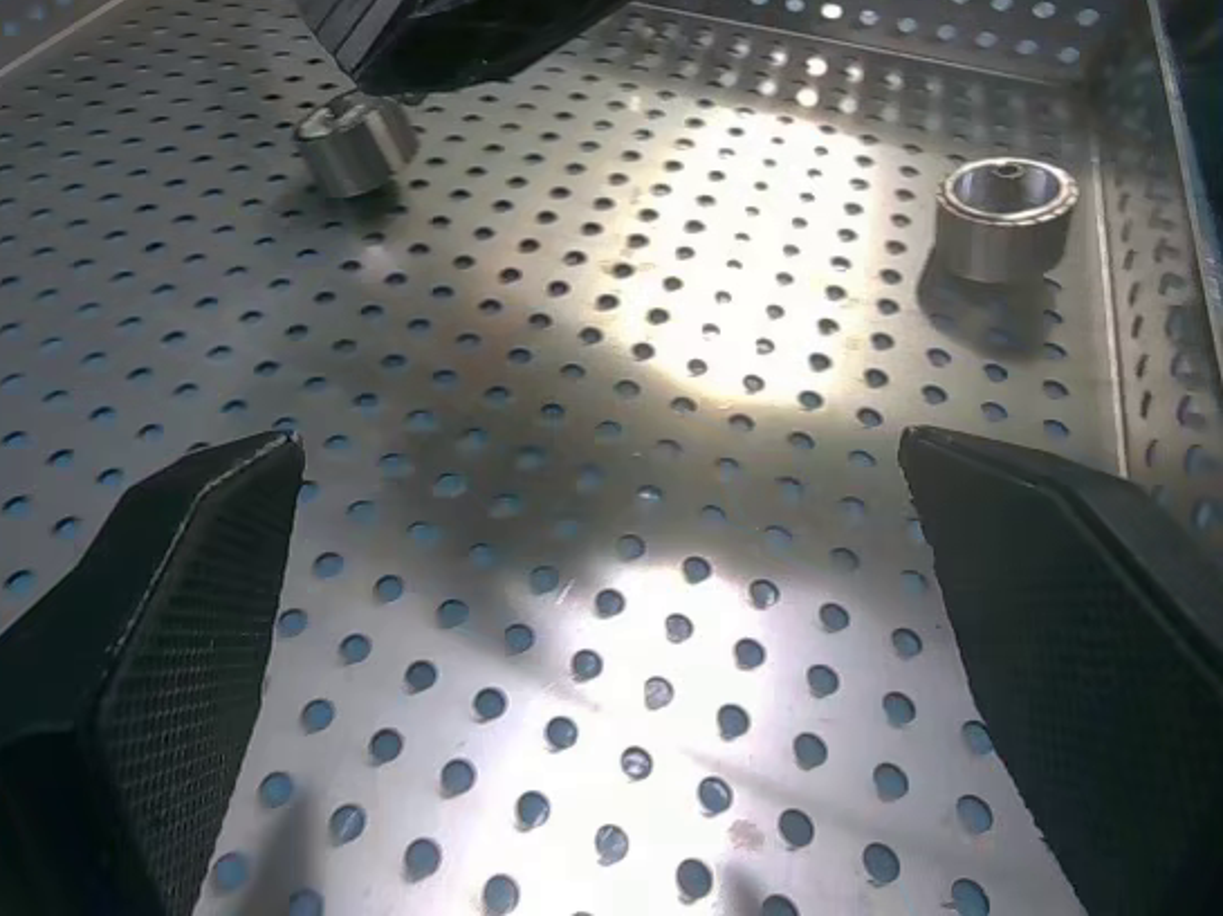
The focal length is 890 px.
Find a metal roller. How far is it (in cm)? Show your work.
Position in the image: (1006, 207)
Opposite edges: (1007, 158), (1007, 281)
Apparent size = 281 - 158 = 123 px
Physical size ~ 3.6 cm
Depth = focal length * physical size / apparent size = 890 * 3.6 / 123 = 26.0 cm
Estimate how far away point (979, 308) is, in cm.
25.1
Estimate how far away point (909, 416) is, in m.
0.225
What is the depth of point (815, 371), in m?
0.236
